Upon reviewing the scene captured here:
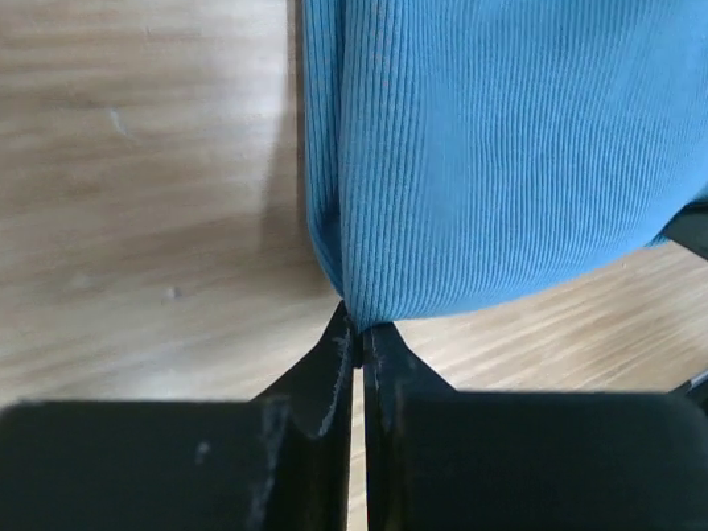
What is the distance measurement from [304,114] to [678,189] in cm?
14.0

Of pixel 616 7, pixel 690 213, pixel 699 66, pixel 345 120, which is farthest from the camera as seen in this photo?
pixel 690 213

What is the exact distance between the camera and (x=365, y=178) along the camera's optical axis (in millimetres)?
120

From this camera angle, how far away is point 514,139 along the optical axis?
5.52 inches

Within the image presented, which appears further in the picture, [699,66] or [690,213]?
[690,213]

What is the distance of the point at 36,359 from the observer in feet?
0.390

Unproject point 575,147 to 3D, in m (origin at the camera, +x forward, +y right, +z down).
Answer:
(0.151, 0.066, -0.035)

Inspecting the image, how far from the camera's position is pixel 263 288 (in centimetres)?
14.1

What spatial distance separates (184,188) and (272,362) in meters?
0.063

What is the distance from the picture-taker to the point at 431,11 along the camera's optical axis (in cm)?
11.7

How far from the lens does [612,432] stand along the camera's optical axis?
0.032m

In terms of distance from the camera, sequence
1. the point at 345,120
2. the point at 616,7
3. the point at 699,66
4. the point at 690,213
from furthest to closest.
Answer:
the point at 690,213 > the point at 699,66 > the point at 616,7 > the point at 345,120

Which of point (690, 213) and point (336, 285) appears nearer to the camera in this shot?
point (336, 285)

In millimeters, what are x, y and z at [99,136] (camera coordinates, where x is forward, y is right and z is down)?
(102, -50, -25)

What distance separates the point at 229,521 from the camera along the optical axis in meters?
0.030

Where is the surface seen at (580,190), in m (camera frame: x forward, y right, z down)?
(0.156, 0.070, -0.023)

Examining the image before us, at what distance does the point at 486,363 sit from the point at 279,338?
105mm

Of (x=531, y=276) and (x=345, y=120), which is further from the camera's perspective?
(x=531, y=276)

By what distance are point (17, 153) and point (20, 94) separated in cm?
1.1

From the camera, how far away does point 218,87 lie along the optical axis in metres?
0.109

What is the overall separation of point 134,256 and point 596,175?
0.438 ft

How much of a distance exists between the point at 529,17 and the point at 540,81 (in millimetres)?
17

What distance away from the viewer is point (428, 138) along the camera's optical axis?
122 mm
